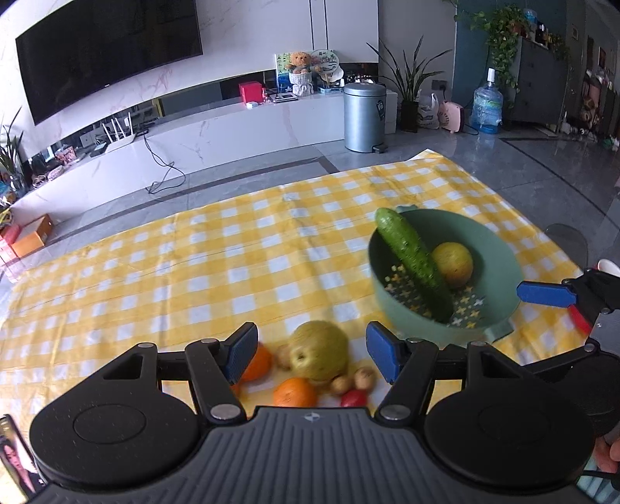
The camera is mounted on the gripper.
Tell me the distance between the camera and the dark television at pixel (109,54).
40.1 inches

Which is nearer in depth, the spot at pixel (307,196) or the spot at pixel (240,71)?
The spot at pixel (307,196)

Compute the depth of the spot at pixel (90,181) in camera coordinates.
52.4 inches

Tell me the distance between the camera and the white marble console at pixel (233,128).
59.3 inches

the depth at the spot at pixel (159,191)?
57.9 inches

